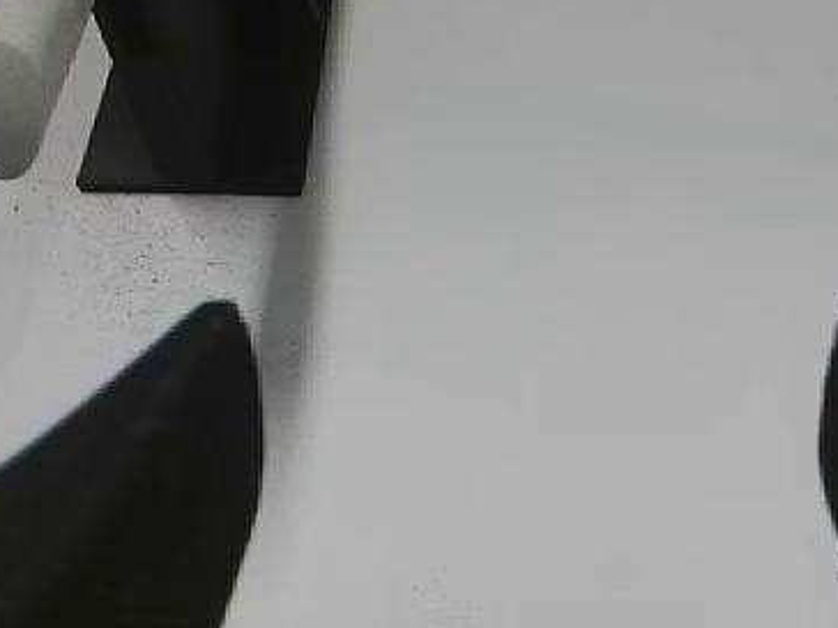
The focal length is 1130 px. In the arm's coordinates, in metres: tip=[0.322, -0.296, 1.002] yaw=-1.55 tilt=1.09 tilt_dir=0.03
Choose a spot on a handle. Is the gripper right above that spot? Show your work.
Handle: pixel (28, 35)
Spot straight below the gripper: below the image
Offset right in the image ≈ -0.113 m
Offset up in the image ≈ 0.123 m
Image right, in the arm's axes = (cos(yaw), sin(yaw)) = (cos(-1.55), sin(-1.55)) = (0.021, -1.000)
Image up, in the arm's axes = (-sin(yaw), cos(yaw)) = (1.000, 0.021)
Move = offset right * image right + offset up * image up = -0.113 * (0.021, -1.000) + 0.123 * (1.000, 0.021) = (0.121, 0.116) m
Goal = tip + move = (0.322, -0.296) + (0.121, 0.116) = (0.443, -0.180) m
Length of the move = sqrt(0.121^2 + 0.116^2) = 0.168 m
Lined up (within 0.02 m)? 0.168 >= 0.02, so no
